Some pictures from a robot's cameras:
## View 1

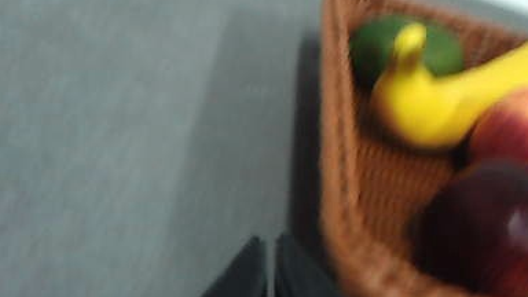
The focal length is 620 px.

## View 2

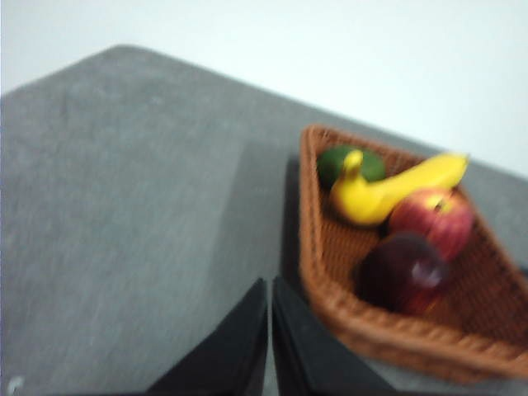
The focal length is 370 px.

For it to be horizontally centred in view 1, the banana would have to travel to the left.
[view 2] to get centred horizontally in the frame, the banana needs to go left.
